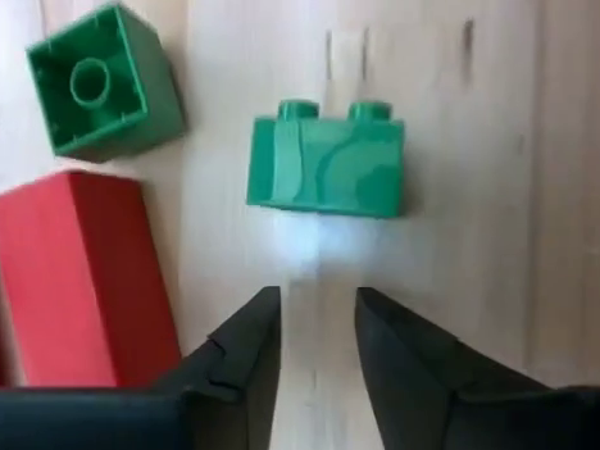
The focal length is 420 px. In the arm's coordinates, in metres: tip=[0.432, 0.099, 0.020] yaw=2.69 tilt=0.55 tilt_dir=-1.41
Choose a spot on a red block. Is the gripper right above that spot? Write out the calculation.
Red block: at (94, 327)
Going straight down, the gripper lands at: (329, 305)
Offset right in the picture ~ -0.052 m
Offset up in the picture ~ -0.005 m
Picture right, in the arm's axes = (cos(yaw), sin(yaw)) = (cos(2.69), sin(2.69)) = (-0.900, 0.436)
Picture up, in the arm's axes = (-sin(yaw), cos(yaw)) = (-0.436, -0.900)
Move = offset right * picture right + offset up * picture up = -0.052 * (-0.900, 0.436) + (-0.005) * (-0.436, -0.900) = (0.049, -0.018) m
Goal = tip + move = (0.432, 0.099) + (0.049, -0.018) = (0.481, 0.081) m
Length of the move = sqrt(0.049**2 + (-0.018)**2) = 0.052 m
Lined up (within 0.02 m)? 0.052 >= 0.02, so no
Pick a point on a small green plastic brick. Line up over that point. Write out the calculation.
Small green plastic brick: at (99, 64)
Going straight down, the gripper lands at: (329, 305)
Offset right in the picture ~ -0.055 m
Offset up in the picture ~ 0.066 m
Picture right, in the arm's axes = (cos(yaw), sin(yaw)) = (cos(2.69), sin(2.69)) = (-0.900, 0.436)
Picture up, in the arm's axes = (-sin(yaw), cos(yaw)) = (-0.436, -0.900)
Move = offset right * picture right + offset up * picture up = -0.055 * (-0.900, 0.436) + 0.066 * (-0.436, -0.900) = (0.021, -0.083) m
Goal = tip + move = (0.432, 0.099) + (0.021, -0.083) = (0.453, 0.016) m
Length of the move = sqrt(0.021**2 + (-0.083)**2) = 0.086 m
Lined up already (within 0.02 m)? 0.086 >= 0.02, so no
